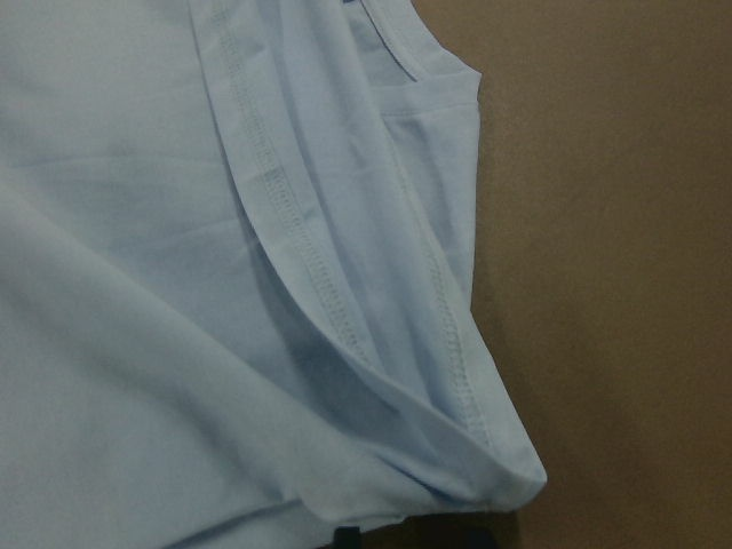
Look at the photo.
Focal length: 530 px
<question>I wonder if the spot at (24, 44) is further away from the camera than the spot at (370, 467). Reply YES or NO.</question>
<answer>YES.</answer>
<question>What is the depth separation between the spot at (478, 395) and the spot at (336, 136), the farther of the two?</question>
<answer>2.3 inches.</answer>
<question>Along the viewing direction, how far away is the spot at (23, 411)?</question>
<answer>7.8 inches.</answer>
